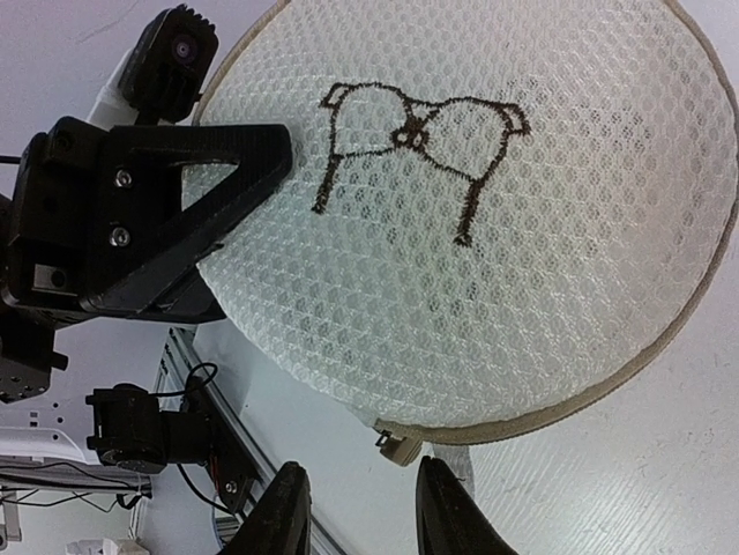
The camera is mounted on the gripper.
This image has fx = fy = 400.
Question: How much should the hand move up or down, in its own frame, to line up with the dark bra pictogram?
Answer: 0.078 m up

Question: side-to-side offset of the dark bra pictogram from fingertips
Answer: 0.013 m right

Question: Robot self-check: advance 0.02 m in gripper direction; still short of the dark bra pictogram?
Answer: yep

